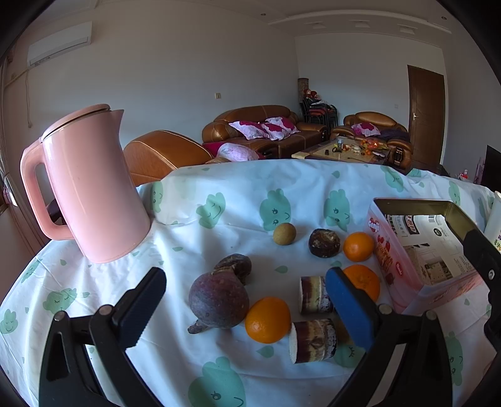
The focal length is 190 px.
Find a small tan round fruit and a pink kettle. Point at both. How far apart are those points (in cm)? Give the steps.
Small tan round fruit: pixel (284, 235), depth: about 22.2 cm
Pink kettle: pixel (103, 211), depth: about 21.0 cm
Difference across the image: about 24.2 cm
Depth difference = 22.2 - 21.0 = 1.2 cm
Straight-line distance = sqrt(difference across the image^2 + depth difference^2) = sqrt(24.2^2 + 1.2^2) = 24.2 cm
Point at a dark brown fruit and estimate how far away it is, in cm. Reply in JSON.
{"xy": [324, 243], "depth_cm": 19.9}
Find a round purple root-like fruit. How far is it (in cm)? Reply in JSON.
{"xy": [218, 298], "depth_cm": 12.6}
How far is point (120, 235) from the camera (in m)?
0.233
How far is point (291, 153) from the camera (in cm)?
241.9
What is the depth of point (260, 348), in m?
0.126
